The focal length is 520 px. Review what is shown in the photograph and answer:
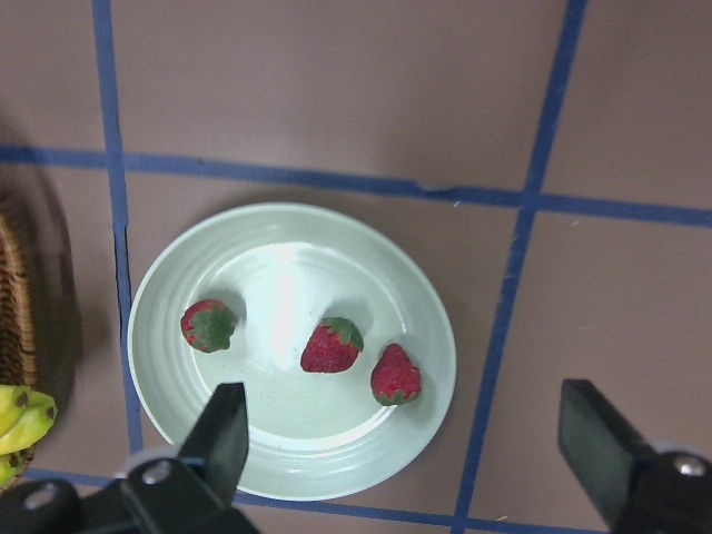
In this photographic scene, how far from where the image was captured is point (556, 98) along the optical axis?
10.65 inches

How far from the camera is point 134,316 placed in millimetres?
301

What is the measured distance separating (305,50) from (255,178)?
2.92 inches

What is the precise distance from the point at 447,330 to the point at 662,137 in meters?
0.153

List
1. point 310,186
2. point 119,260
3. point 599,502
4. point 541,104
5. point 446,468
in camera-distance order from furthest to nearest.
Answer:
point 446,468 → point 119,260 → point 310,186 → point 541,104 → point 599,502

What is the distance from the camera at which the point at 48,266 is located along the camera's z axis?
1.062 feet

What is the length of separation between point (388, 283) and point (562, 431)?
0.170m

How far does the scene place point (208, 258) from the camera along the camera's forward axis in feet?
0.988

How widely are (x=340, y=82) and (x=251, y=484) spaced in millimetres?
258

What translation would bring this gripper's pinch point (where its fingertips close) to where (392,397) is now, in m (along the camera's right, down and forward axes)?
(0.004, 0.038, 0.144)

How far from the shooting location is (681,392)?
0.328 metres

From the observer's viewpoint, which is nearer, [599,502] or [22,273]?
[599,502]

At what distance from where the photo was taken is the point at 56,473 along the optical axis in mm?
381

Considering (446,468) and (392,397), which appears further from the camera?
(446,468)

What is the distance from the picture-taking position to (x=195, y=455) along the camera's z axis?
0.109 metres

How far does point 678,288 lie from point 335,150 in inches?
8.43

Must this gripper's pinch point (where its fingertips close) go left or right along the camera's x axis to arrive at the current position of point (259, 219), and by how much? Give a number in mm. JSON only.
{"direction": "left", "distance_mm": 69}

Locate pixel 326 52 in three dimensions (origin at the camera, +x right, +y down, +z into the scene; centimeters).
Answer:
(-2.0, -11.1, 27.1)

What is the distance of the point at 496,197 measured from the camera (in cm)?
29.1

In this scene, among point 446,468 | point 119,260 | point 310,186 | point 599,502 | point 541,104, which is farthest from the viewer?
point 446,468

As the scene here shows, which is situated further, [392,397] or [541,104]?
[392,397]

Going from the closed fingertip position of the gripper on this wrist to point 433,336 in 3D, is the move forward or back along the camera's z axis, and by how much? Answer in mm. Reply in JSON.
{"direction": "forward", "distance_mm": 148}

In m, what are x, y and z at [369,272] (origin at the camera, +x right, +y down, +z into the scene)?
(0.003, 0.004, 0.303)

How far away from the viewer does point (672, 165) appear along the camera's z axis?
279mm

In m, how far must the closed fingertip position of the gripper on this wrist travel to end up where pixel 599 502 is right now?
0.060

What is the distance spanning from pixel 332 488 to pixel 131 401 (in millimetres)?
148

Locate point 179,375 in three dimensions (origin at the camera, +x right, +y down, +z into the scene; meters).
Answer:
(-0.118, 0.070, 0.332)
